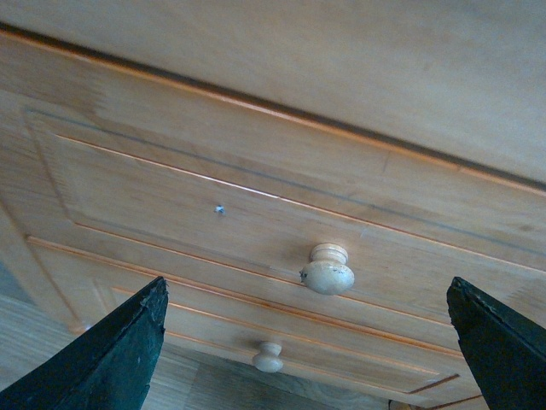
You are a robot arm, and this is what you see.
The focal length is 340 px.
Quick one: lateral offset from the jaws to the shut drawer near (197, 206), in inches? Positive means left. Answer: +1.7
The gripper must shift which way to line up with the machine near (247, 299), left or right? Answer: not found
